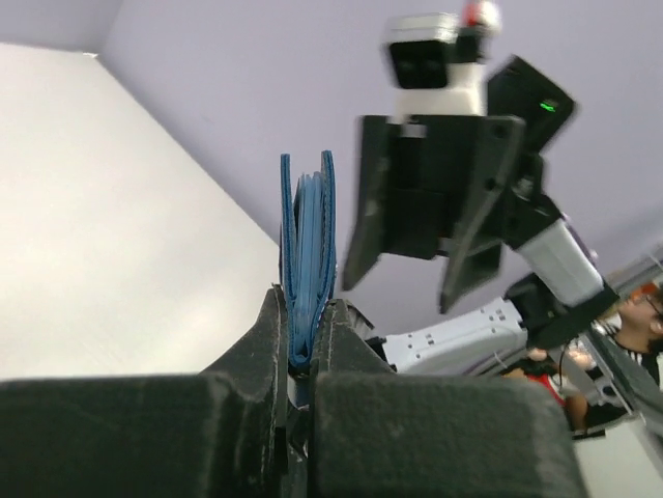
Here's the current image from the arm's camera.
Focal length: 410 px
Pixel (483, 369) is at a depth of 32.6 inches.
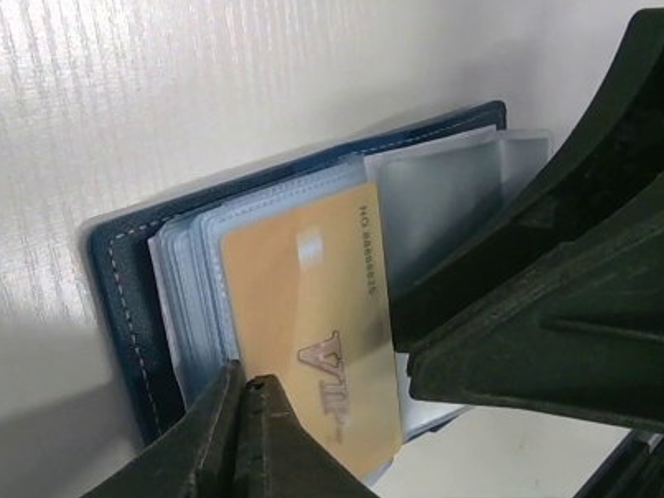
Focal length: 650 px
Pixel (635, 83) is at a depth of 7.3 inches.
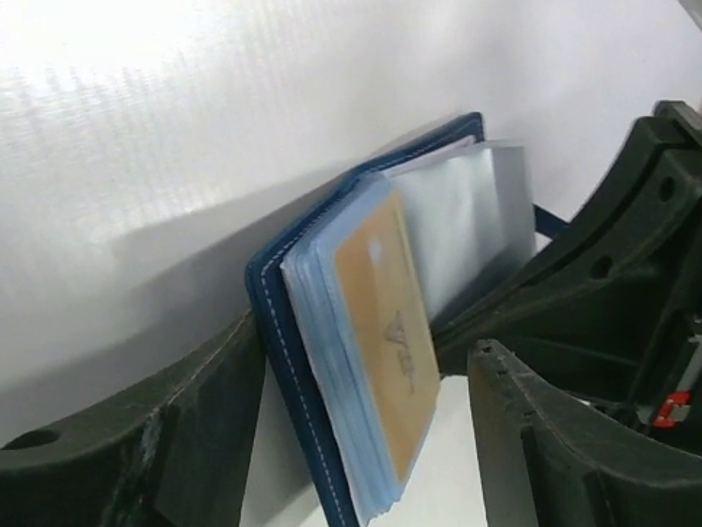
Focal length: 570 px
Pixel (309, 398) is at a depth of 6.4 inches.
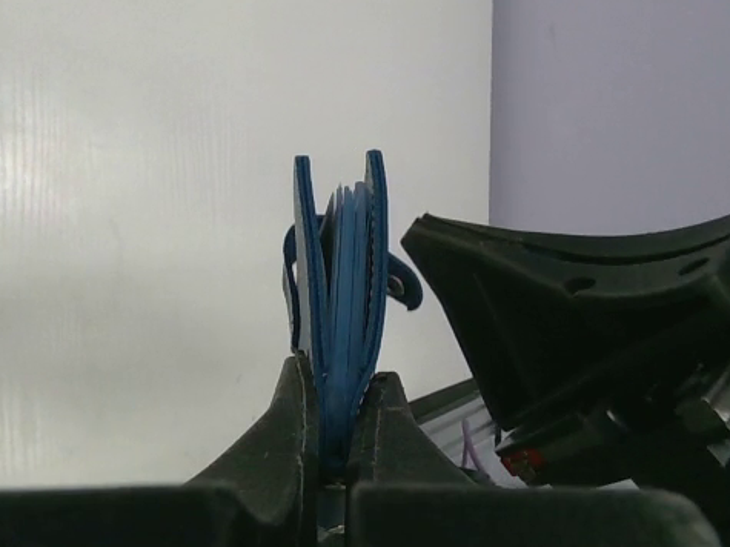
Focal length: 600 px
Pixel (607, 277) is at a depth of 6.4 inches.
